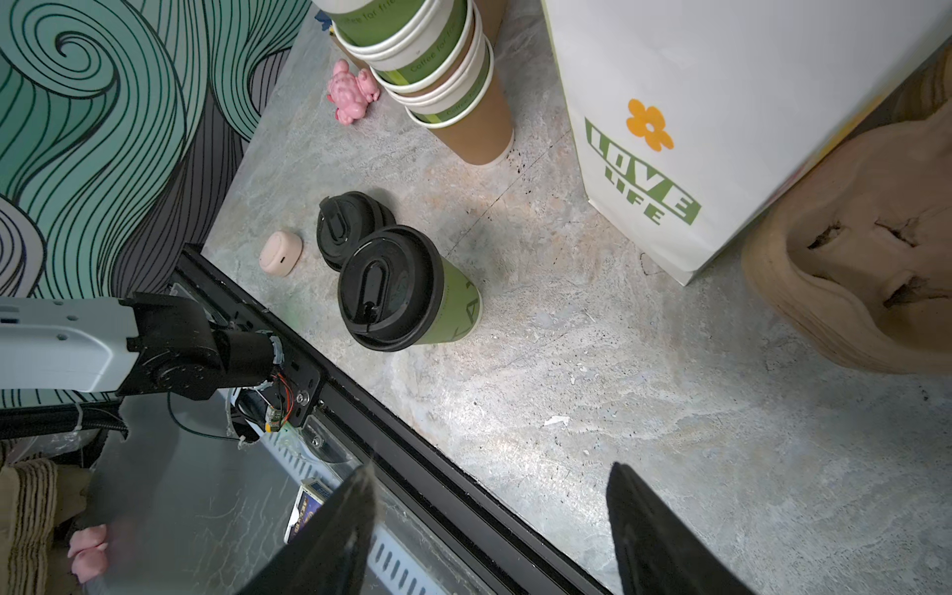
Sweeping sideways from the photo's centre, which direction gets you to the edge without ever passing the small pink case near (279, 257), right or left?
right
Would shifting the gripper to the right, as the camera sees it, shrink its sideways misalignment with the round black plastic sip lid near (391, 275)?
no
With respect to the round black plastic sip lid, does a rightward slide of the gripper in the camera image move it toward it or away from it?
away from it
